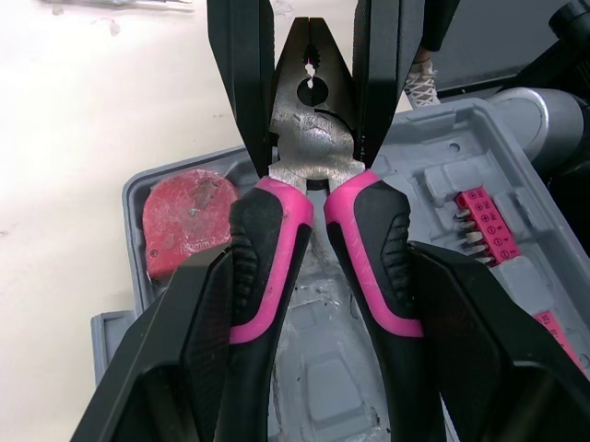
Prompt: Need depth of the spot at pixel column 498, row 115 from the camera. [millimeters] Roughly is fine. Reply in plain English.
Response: The distance from the camera to the spot at pixel column 498, row 115 is 237 mm.

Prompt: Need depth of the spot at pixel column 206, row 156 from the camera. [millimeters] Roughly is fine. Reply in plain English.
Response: The distance from the camera to the spot at pixel column 206, row 156 is 226 mm.

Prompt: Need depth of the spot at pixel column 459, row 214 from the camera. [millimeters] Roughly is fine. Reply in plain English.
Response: The distance from the camera to the spot at pixel column 459, row 214 is 218 mm.

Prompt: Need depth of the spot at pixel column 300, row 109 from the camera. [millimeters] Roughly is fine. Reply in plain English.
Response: The distance from the camera to the spot at pixel column 300, row 109 is 107 mm.

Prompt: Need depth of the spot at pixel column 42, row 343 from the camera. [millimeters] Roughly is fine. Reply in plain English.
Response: The distance from the camera to the spot at pixel column 42, row 343 is 206 mm.

